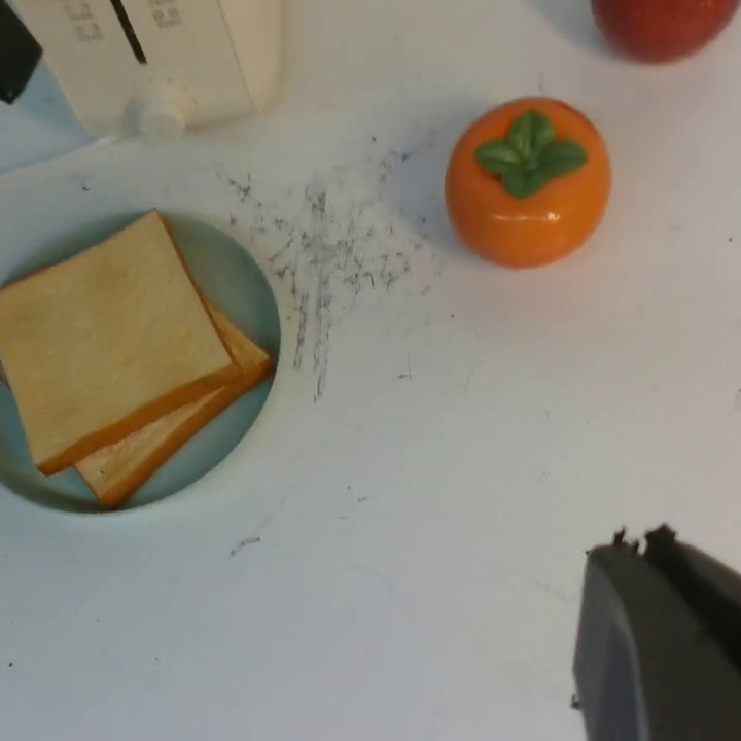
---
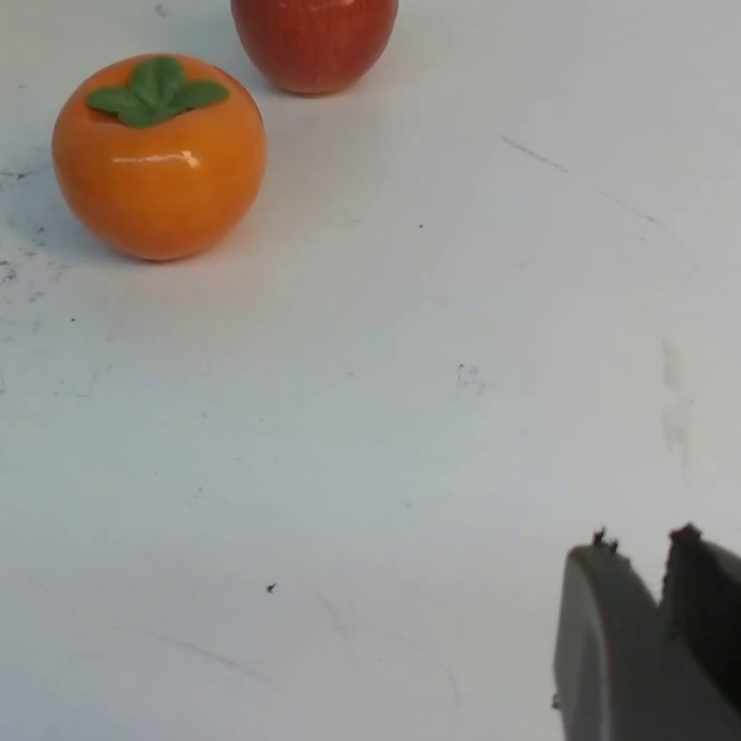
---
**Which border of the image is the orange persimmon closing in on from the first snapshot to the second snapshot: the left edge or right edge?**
Left edge

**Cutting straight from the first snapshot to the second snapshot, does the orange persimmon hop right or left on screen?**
Left

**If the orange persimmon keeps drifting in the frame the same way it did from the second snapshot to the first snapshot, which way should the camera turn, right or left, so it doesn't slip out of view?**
Right

